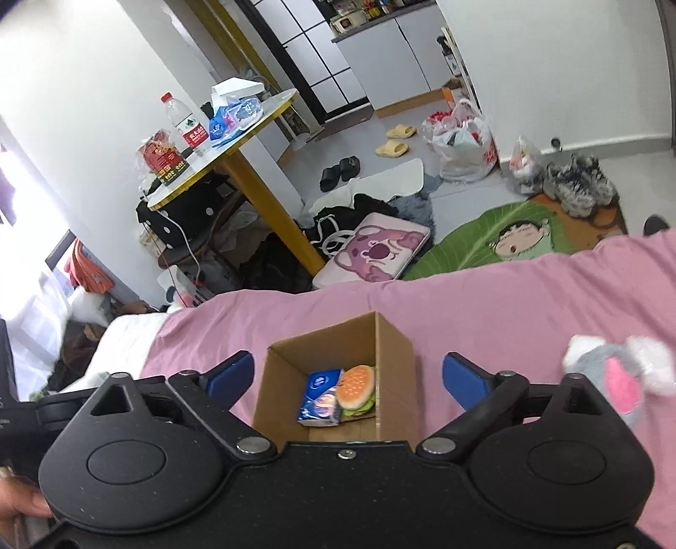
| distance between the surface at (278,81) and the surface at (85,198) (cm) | 211 |
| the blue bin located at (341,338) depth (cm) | not in view |
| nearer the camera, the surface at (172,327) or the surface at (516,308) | surface at (516,308) |
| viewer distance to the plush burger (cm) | 32 |
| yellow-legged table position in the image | (237,139) |
